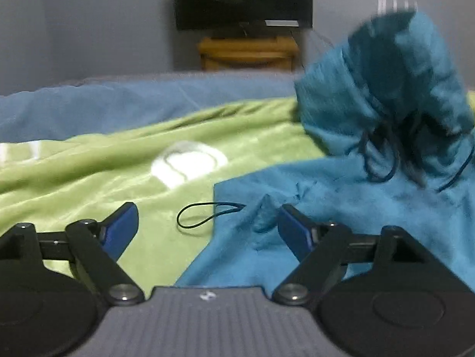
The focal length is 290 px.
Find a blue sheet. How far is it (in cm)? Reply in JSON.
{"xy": [85, 106], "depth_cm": 53.7}
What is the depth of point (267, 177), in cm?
32.3
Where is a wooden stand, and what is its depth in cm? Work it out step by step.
Location: (248, 52)
Edge pixels: (198, 53), (300, 53)
Apparent span = 300 - 198 = 102 px
Actual span ≈ 56.7 cm
Depth = focal length · actual span / apparent span = 290 · 56.7 / 102 = 161.2 cm
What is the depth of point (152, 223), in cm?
30.9
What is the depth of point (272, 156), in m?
0.401
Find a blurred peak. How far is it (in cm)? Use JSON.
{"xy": [392, 68], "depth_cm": 35.3}
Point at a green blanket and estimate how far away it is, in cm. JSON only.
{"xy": [66, 183], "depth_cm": 35.6}
